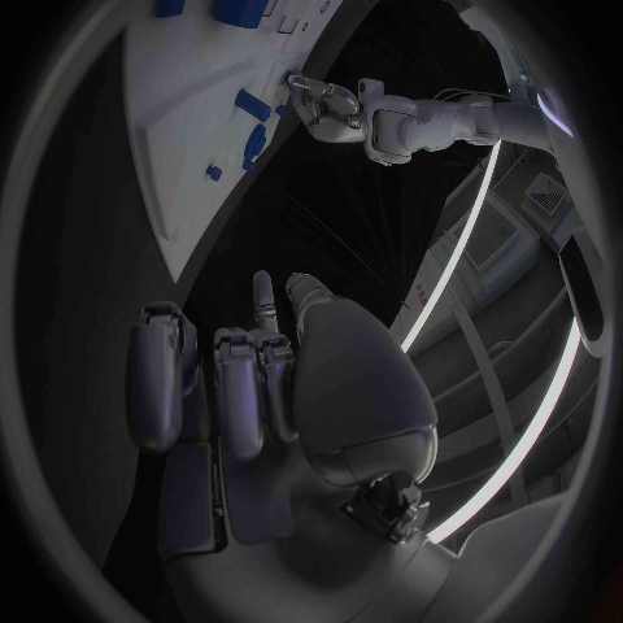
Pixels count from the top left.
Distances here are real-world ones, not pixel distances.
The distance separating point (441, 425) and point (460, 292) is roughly 1.421 meters.
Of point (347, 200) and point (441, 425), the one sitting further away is point (441, 425).
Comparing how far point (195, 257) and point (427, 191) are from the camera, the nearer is point (195, 257).
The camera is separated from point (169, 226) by 0.124 meters.
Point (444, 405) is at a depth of 1.744 meters.
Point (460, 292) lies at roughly 1.818 meters from the camera.
